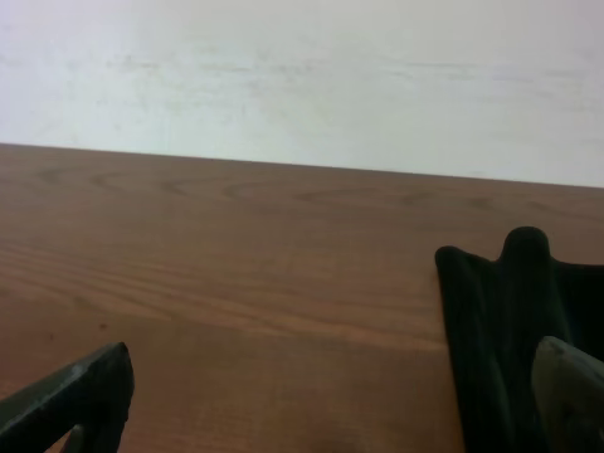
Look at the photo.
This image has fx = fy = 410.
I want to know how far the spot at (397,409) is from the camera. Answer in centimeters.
I'd say 26.9 cm.

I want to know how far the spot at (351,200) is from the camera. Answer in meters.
It's roughly 0.529 m from the lens.

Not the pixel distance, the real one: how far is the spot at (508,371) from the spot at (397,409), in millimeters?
Around 89 mm, point to point.

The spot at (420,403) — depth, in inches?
Approximately 10.8 in.

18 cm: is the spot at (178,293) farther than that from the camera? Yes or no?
yes

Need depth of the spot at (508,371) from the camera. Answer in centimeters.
It's 28.5 cm away.

